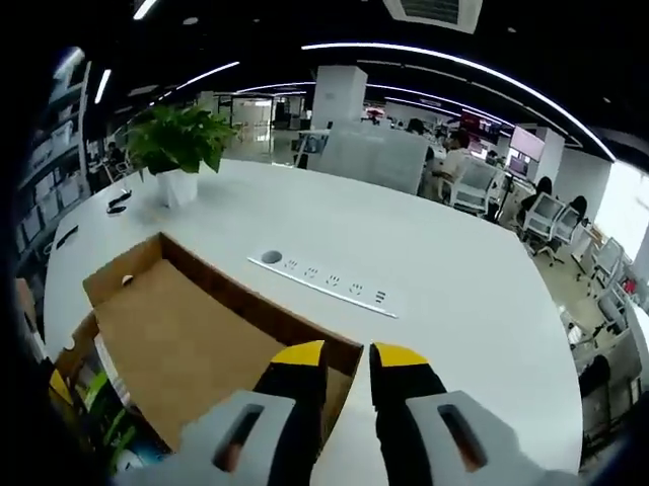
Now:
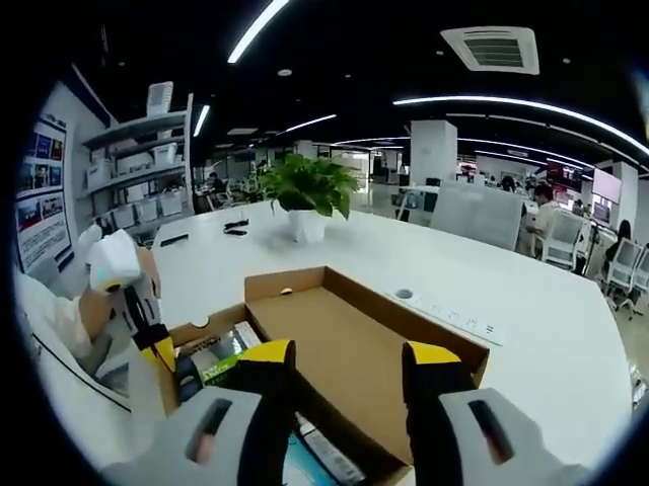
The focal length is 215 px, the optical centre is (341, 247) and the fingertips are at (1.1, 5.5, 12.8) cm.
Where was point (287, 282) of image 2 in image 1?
[123, 270]
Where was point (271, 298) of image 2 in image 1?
[118, 292]
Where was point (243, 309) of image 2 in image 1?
[93, 318]
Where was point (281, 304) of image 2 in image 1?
[129, 296]
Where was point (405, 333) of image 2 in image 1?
[255, 322]
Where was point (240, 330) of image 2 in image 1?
[97, 345]
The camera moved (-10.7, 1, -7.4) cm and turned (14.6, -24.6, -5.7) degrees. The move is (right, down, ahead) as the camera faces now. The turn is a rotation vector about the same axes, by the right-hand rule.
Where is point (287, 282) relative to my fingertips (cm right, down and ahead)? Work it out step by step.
In image 1: (123, 270)
Lens distortion: too large to triangulate
Depth by eye ≈ 34.2 cm
Right of the camera ≈ -8.9 cm
Down from the camera ≈ 5.9 cm
From the fingertips = (right, down, depth) − fingertips = (-8.9, 5.9, 34.2) − (1.1, 5.5, 12.8) = (-10.0, 0.4, 21.4) cm
If I closed now, would that point be between the fingertips? no
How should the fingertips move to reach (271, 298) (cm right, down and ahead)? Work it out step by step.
In image 1: (118, 292)
Lens distortion: too large to triangulate
Depth by eye ≈ 31.8 cm
Right of the camera ≈ -11.1 cm
Down from the camera ≈ 8.0 cm
From the fingertips = (right, down, depth) − fingertips = (-11.1, 8.0, 31.8) − (1.1, 5.5, 12.8) = (-12.2, 2.5, 19.0) cm
If I closed now, would that point be between the fingertips? no
